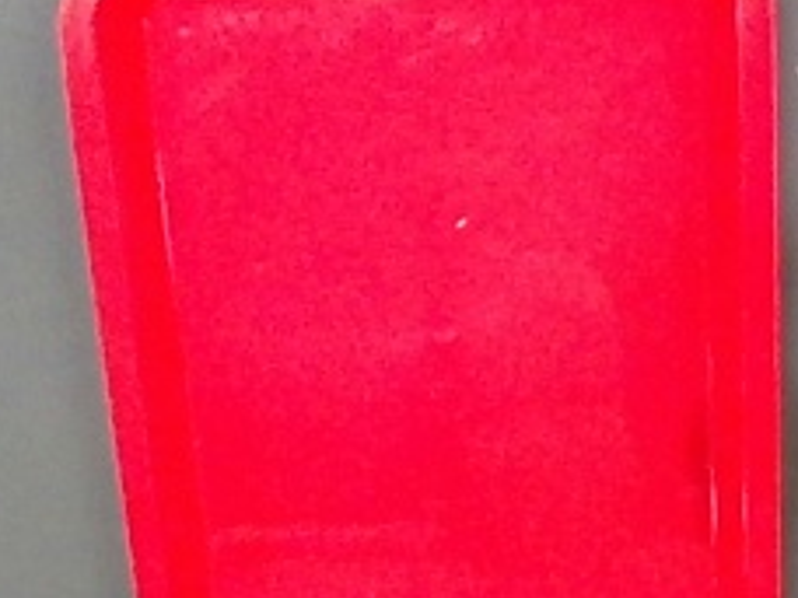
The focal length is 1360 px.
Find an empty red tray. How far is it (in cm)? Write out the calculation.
Pixel: (435, 312)
Opposite edges: (104, 339), (778, 305)
Size in the image = √((778 − 104)² + (339 − 305)²) = 675 px
Actual size ≈ 26.7 cm
Distance = focal length × actual size ÷ size in the image = 1360 × 26.7 ÷ 675 = 53.8 cm
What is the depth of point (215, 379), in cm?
55.8
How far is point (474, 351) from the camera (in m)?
0.556
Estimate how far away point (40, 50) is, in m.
0.528
